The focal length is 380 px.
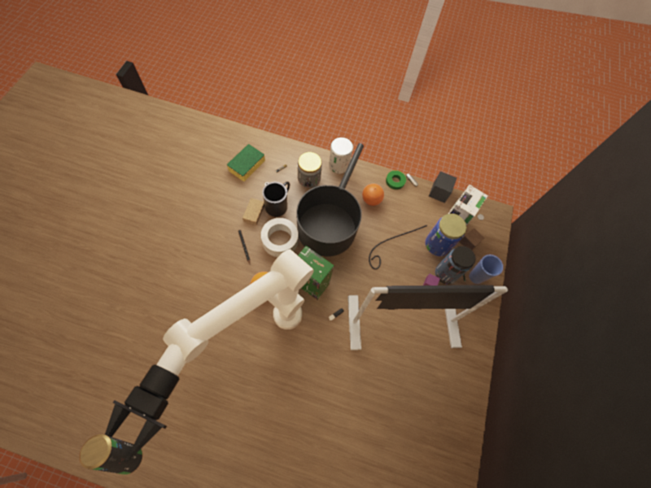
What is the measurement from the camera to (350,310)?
3.764ft

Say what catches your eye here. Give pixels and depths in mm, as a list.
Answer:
- jar (445,234): 1127 mm
- box (443,187): 1277 mm
- can (108,455): 651 mm

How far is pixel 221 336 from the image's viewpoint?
1.10m

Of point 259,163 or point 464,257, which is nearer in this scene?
point 464,257

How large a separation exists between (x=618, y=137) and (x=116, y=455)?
51.44 inches

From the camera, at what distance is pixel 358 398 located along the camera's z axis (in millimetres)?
1060

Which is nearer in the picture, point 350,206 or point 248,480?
point 248,480

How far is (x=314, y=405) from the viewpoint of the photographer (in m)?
1.05

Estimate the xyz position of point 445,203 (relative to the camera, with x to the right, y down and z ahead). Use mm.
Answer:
(419, -141, 1335)

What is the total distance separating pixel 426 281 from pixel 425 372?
0.868 feet

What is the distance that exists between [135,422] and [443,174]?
117.7cm

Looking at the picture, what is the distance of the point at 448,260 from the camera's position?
3.641ft

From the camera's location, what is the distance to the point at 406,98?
2732 mm

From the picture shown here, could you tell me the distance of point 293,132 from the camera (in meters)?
2.58

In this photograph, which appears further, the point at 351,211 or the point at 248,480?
the point at 351,211

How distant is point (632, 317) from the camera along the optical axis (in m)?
0.73

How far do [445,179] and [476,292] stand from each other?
1.810ft

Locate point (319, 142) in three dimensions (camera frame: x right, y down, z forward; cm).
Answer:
(-4.1, -67.8, 256.2)
